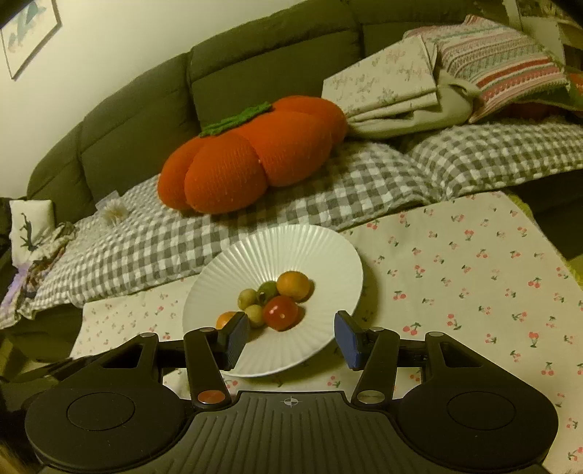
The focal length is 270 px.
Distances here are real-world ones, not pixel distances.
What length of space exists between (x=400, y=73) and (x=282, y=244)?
42.3cm

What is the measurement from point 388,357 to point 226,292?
280 mm

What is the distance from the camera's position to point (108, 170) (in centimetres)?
84.3

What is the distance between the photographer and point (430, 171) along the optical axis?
1.323ft

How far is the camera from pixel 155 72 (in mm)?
753

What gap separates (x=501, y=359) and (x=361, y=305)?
0.158m

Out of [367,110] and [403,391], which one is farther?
[367,110]

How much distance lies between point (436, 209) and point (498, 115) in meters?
0.323

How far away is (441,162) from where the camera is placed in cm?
37.8

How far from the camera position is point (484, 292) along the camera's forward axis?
228 mm

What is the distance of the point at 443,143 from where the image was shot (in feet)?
1.298

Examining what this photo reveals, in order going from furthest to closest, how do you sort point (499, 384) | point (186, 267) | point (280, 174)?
point (186, 267)
point (280, 174)
point (499, 384)

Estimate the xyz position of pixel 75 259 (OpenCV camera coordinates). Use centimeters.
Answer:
(-55.7, 2.0, 53.8)

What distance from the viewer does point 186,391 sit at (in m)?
0.239

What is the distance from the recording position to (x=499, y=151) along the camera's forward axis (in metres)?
0.330

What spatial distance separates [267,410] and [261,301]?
24.3 centimetres

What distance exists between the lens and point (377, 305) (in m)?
0.272

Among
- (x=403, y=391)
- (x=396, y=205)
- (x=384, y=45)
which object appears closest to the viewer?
(x=403, y=391)

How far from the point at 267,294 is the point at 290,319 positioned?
0.139 feet

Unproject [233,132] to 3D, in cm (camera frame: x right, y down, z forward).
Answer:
(-9.1, -18.4, 38.8)

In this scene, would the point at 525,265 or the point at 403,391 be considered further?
the point at 525,265

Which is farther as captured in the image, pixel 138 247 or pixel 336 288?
pixel 138 247

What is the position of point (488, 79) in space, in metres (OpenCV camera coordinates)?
(0.372, -0.327, 0.336)
